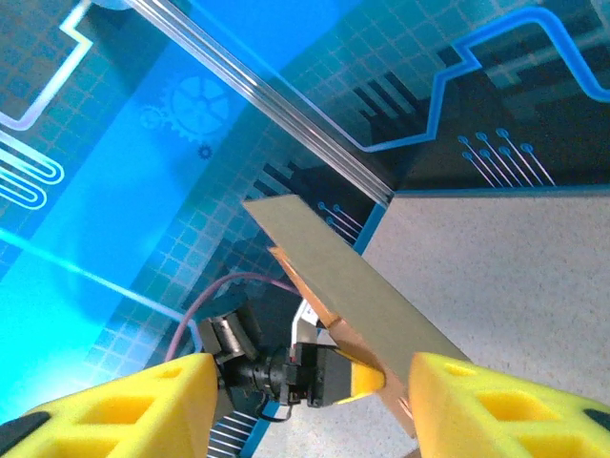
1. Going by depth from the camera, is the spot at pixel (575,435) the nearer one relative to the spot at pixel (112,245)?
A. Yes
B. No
A
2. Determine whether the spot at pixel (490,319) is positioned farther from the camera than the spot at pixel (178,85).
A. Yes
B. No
B
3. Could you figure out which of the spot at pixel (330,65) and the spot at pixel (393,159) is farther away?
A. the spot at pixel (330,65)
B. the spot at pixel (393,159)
B
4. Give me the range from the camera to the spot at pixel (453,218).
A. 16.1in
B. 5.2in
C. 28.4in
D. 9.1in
C
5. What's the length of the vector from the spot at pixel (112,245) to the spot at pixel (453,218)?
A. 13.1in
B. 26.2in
B
